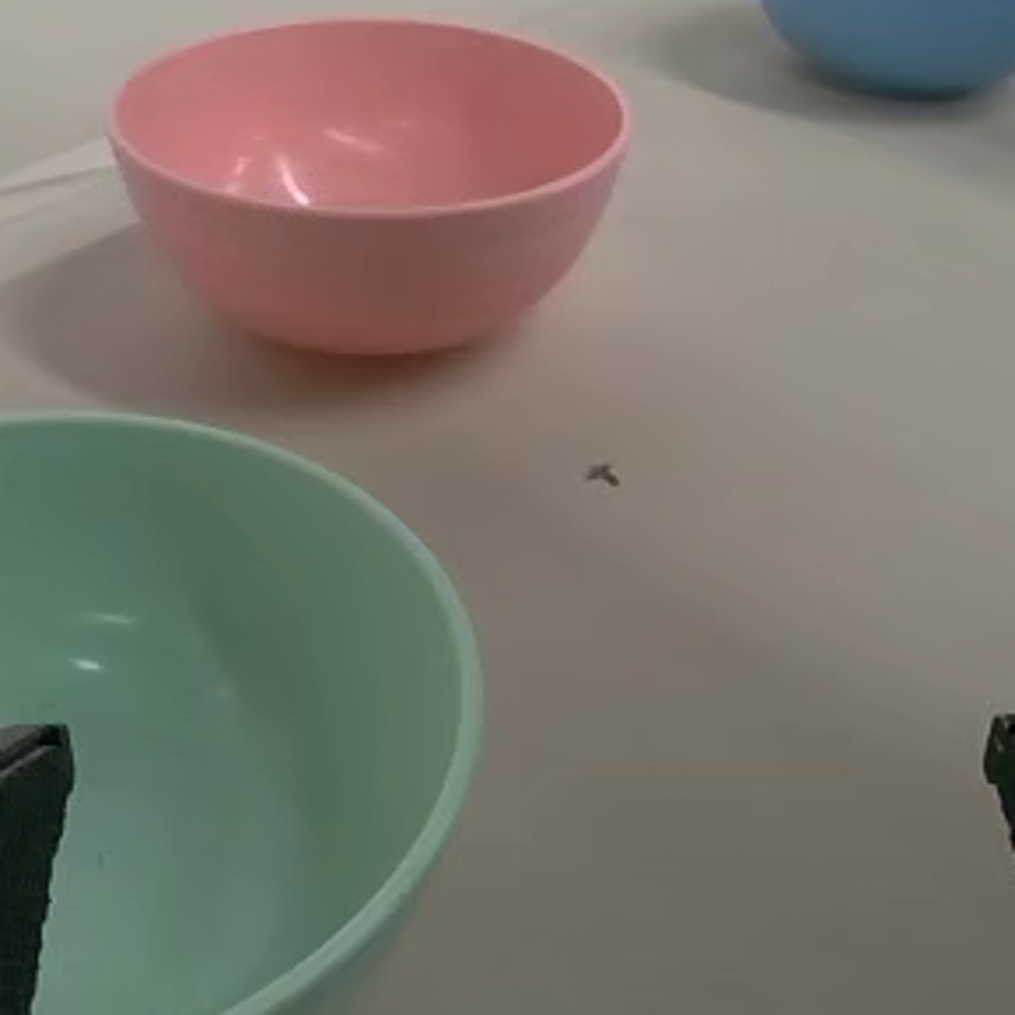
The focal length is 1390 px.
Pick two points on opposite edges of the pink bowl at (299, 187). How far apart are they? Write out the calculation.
True size ≈ 11.5 cm
Edge pixels: (124, 187), (614, 187)
Apparent size = 614 − 124 = 490 px
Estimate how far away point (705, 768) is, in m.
0.24
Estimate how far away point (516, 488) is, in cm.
30.0
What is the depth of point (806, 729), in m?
0.25
